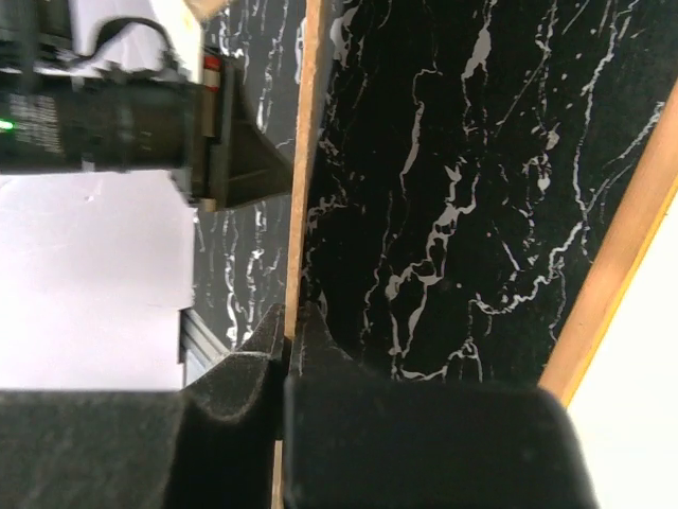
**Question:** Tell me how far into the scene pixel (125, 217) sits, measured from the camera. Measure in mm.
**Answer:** 558

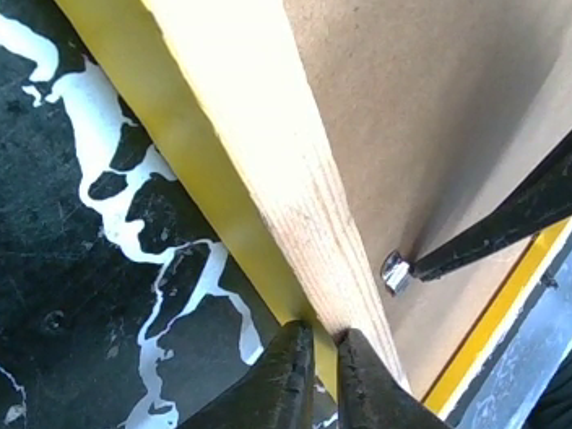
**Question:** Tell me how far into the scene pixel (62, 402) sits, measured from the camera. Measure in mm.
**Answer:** 115

